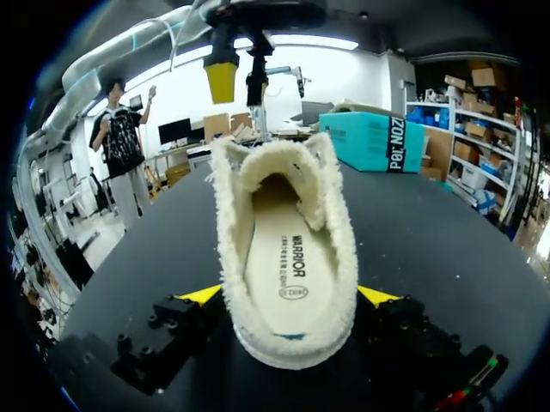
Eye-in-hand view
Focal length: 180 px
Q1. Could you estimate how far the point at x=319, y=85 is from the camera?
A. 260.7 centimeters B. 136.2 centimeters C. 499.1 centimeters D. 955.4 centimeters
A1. A

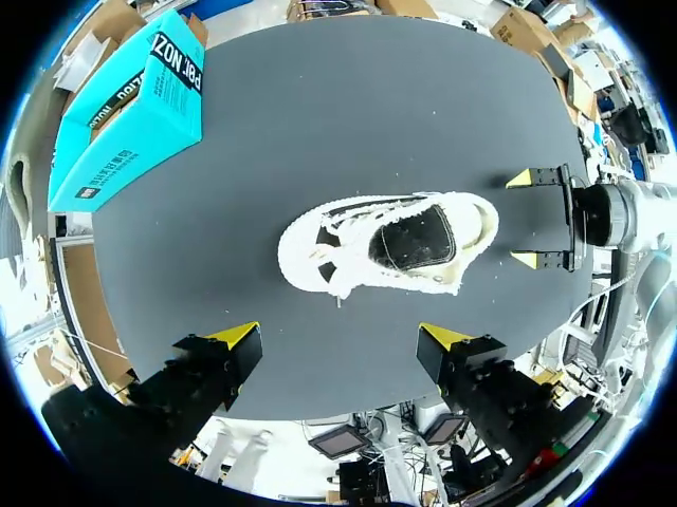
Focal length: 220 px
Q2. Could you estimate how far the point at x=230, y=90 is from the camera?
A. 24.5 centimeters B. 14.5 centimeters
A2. A

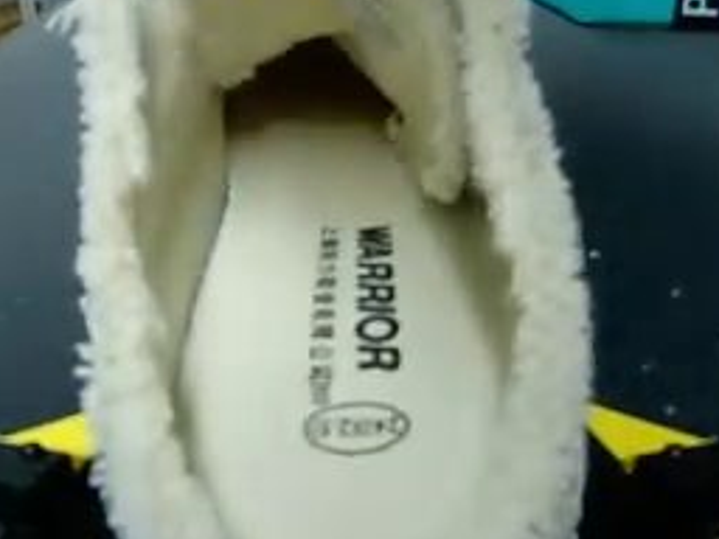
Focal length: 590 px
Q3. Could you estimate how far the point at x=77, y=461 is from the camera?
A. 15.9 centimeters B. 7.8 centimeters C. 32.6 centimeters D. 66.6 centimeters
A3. B

